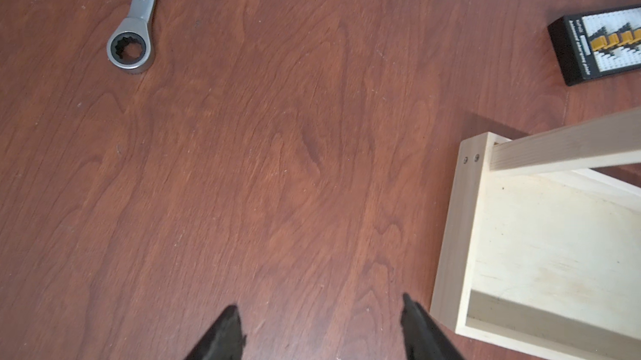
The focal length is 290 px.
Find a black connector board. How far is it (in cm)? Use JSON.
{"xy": [606, 42], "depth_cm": 29.9}
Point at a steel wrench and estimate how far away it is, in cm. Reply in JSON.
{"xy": [128, 45], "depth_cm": 24.4}
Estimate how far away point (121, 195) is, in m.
0.225
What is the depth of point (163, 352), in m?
0.214
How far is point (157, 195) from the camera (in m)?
0.229
